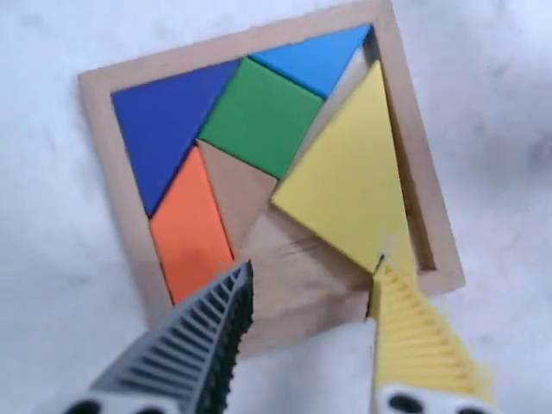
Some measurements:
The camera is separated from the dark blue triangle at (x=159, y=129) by 148 mm.
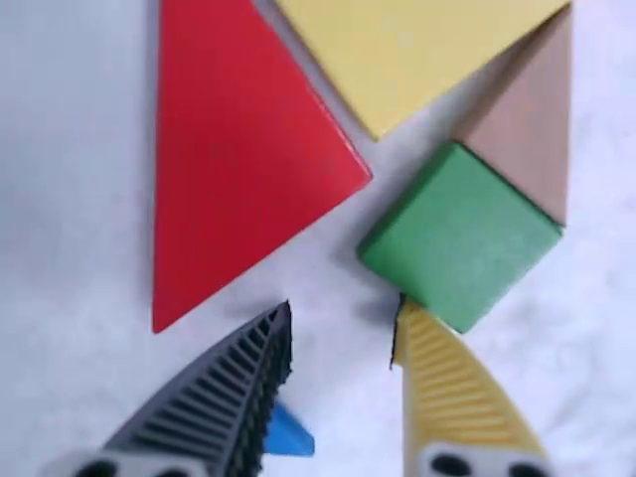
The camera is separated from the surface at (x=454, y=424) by 84 mm.
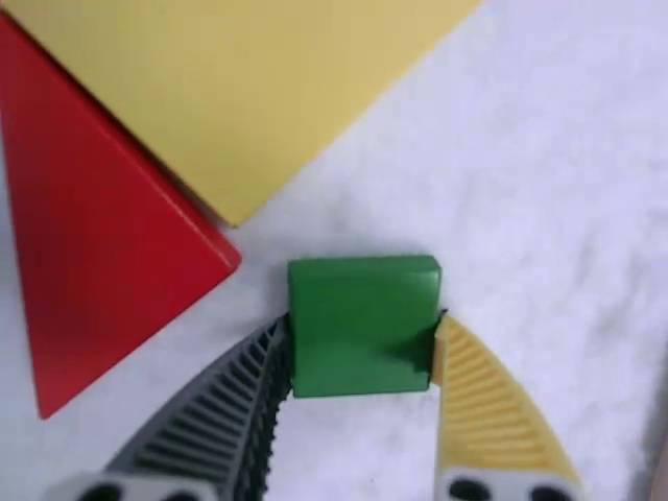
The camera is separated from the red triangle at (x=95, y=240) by 107 mm.
